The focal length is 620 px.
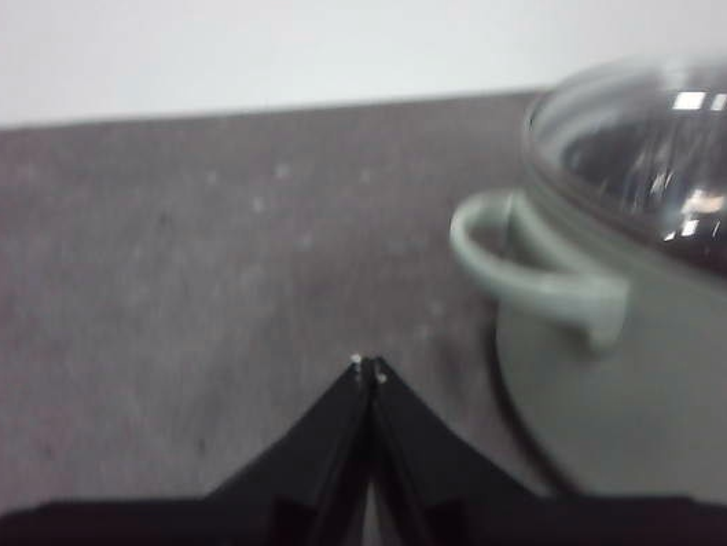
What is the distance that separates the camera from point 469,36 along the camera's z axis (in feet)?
2.380

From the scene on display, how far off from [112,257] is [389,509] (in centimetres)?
40.7

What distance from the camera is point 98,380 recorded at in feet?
1.139

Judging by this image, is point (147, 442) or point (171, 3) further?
point (171, 3)

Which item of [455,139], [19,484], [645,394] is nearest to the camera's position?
[645,394]

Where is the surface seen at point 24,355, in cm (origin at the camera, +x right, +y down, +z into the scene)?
(-19.8, 4.8, 36.9)

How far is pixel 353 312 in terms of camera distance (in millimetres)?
388

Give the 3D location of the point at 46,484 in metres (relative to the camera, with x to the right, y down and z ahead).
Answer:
(-0.144, 0.096, 0.289)

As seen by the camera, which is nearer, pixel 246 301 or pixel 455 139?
pixel 246 301

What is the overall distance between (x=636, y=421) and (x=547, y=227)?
0.069 metres

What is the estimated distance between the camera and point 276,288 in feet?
1.360

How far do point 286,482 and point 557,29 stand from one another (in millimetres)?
759

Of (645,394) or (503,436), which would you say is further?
(503,436)

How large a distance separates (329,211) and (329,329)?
6.23 inches

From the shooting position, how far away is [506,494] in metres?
0.078

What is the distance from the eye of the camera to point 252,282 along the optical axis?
0.423 metres

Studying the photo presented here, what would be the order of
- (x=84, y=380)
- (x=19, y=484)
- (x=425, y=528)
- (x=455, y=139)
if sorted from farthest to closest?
1. (x=455, y=139)
2. (x=84, y=380)
3. (x=19, y=484)
4. (x=425, y=528)

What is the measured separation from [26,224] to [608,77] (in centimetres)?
44.9

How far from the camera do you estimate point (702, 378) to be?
177mm

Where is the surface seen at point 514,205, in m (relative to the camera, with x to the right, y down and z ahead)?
(0.058, -0.026, 0.239)

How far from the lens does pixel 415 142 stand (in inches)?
24.60

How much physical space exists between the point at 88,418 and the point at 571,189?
26.0cm

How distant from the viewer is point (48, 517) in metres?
0.057
